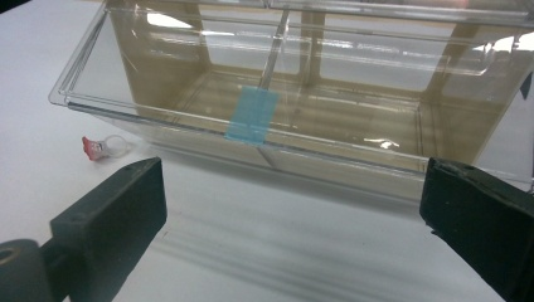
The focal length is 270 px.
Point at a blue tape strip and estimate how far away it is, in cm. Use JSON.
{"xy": [247, 128], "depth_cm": 13.7}
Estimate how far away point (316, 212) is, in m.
0.205
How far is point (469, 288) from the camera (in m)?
0.165
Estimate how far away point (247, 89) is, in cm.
14.3
